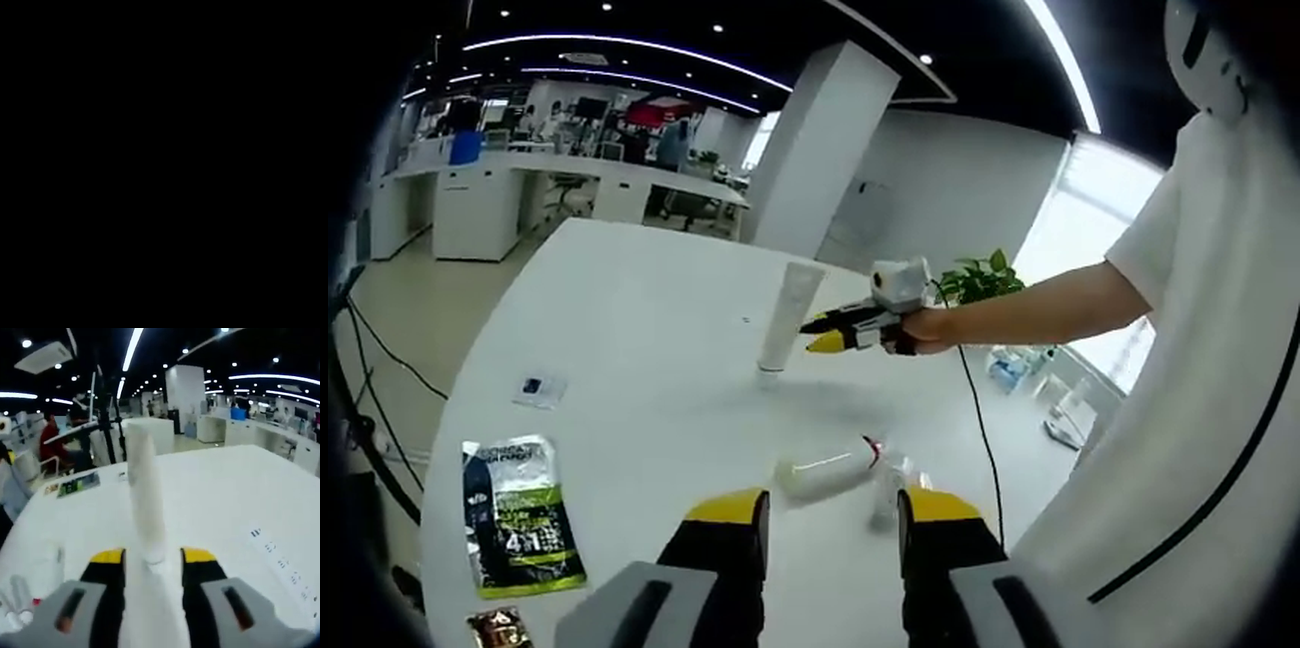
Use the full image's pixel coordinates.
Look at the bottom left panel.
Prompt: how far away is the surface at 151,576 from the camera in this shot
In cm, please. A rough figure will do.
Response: Close to 17 cm.

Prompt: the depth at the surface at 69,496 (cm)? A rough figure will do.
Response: Depth: 37 cm.

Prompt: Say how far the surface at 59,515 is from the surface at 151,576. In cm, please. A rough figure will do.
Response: They're about 28 cm apart.

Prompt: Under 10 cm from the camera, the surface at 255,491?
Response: nope

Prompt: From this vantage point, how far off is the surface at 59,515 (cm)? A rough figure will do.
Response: About 29 cm.

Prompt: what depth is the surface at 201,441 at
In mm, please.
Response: About 3438 mm.

